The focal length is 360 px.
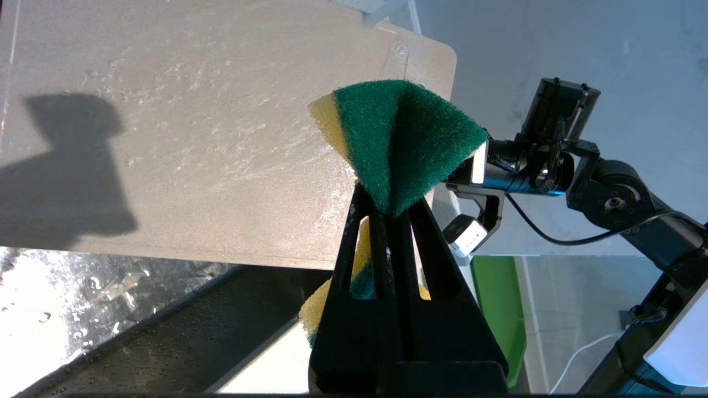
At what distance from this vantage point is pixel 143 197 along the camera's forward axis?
0.947 ft

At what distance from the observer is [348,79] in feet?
1.208

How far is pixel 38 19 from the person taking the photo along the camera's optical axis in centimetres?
25.9

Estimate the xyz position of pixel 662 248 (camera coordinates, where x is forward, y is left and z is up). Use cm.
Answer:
(34.4, -29.9, -4.3)

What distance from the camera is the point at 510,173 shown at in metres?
0.378

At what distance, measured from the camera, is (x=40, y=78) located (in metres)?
0.260

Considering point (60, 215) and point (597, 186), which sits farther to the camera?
point (597, 186)

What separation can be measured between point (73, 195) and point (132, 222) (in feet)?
0.143

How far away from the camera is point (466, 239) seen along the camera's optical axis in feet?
1.251

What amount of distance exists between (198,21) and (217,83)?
54 millimetres

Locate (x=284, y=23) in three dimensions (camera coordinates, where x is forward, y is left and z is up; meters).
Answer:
(0.341, 0.066, 0.172)

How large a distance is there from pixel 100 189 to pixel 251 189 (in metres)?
0.114

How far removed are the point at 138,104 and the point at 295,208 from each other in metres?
0.155

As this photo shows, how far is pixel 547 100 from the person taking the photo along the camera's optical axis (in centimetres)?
37.3

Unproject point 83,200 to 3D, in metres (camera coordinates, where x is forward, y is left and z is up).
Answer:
(0.271, 0.205, 0.003)

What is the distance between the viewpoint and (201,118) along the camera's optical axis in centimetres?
30.9

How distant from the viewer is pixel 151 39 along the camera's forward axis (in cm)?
29.2

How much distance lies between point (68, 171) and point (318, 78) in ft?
0.730

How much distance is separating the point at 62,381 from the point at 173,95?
13.84 inches
